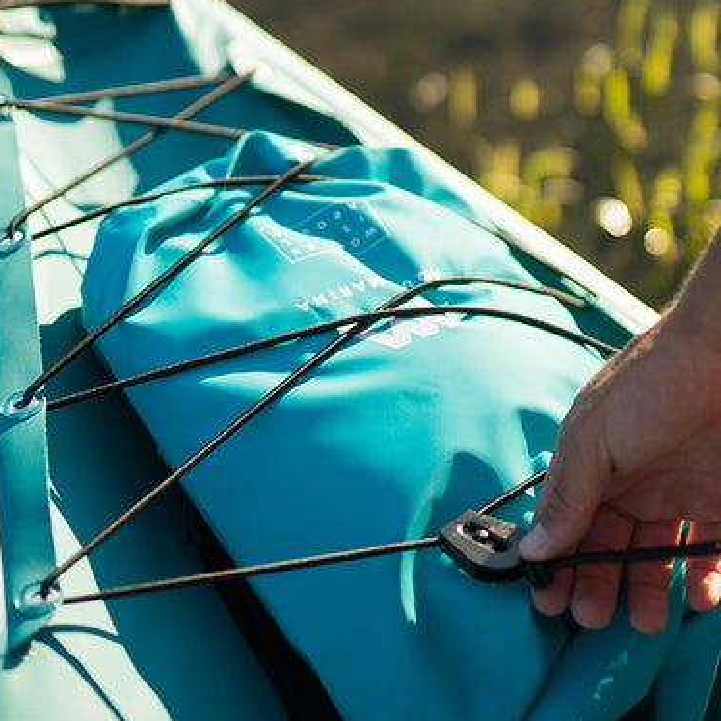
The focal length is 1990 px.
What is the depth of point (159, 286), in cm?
120.2
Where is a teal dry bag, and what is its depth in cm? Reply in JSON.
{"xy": [384, 452], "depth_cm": 107.1}
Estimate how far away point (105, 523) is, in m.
1.118
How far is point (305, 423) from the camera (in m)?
1.097
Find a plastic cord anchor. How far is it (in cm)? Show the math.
Pixel: (490, 550)
Endpoints: (444, 525), (548, 579)
Size in the image = √((548 - 444)² + (579 - 525)²) = 117 px
Real size ≈ 6.0 cm
Distance = focal length · real size / size in the image = 1990 · 6.0 / 117 = 102.1 cm
